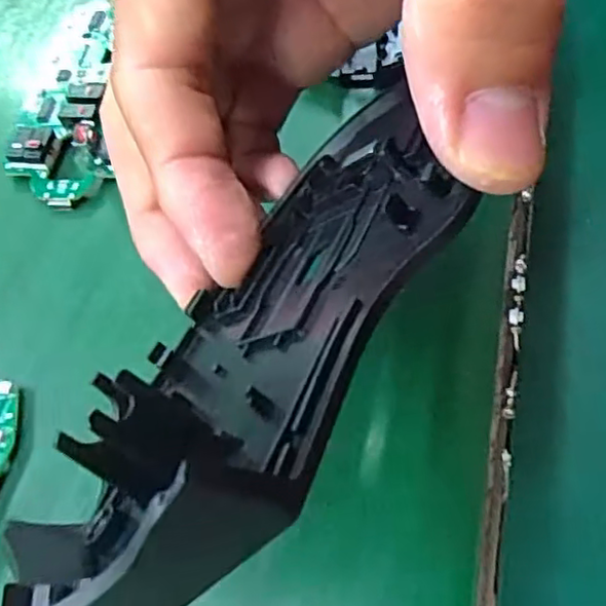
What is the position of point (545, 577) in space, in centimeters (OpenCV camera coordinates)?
(5.8, 6.4, 15.8)

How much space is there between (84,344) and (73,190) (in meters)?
0.055

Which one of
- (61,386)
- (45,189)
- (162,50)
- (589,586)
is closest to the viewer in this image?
(162,50)

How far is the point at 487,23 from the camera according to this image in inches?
3.24

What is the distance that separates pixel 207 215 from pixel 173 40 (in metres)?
0.034

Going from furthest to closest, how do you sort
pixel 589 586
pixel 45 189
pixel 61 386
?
pixel 45 189, pixel 61 386, pixel 589 586

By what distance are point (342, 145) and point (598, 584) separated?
0.392ft

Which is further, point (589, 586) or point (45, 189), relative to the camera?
point (45, 189)

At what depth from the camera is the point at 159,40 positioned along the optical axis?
0.124 m

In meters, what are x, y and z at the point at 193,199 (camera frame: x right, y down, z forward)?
(-0.021, -0.020, 0.129)

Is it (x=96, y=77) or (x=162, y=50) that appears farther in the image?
(x=96, y=77)

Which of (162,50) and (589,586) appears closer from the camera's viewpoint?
(162,50)

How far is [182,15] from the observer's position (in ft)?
0.405

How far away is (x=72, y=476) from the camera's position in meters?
0.186

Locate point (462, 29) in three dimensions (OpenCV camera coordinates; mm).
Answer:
(22, -37, 84)

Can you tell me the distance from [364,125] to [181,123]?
0.049 metres

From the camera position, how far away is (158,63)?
0.412ft

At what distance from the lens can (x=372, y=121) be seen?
0.156 metres

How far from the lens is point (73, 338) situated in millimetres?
206

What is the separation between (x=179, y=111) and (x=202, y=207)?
0.064 feet

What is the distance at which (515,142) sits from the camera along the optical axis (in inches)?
3.49

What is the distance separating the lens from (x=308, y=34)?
0.165 metres
